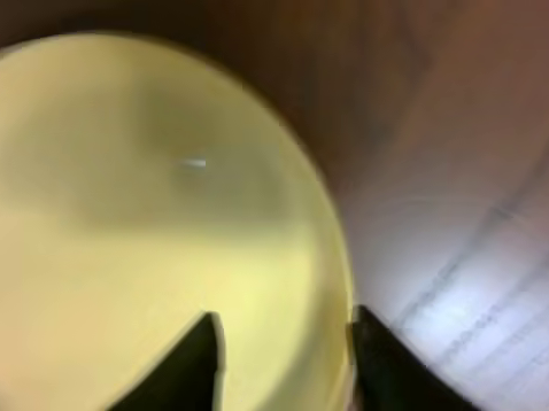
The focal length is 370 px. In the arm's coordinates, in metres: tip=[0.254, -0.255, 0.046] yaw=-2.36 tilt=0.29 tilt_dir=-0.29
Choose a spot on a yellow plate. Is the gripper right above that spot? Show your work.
Yellow plate: at (108, 227)
Spot straight below the gripper: (295, 266)
Error right in the image ≈ -0.074 m
Error up in the image ≈ 0.015 m
Image right, in the arm's axes = (cos(yaw), sin(yaw)) = (cos(-2.36), sin(-2.36)) = (-0.710, -0.704)
Image up, in the arm's axes = (-sin(yaw), cos(yaw)) = (0.704, -0.710)
Move = error right · image right + error up · image up = -0.074 · (-0.710, -0.704) + 0.015 · (0.704, -0.710) = (0.063, 0.041) m
Target = tip + move = (0.254, -0.255) + (0.063, 0.041) = (0.317, -0.214) m
Length of the move = √(0.063² + 0.041²) = 0.075 m
Lined up (within 0.02 m)? 0.075 ≥ 0.02, so no
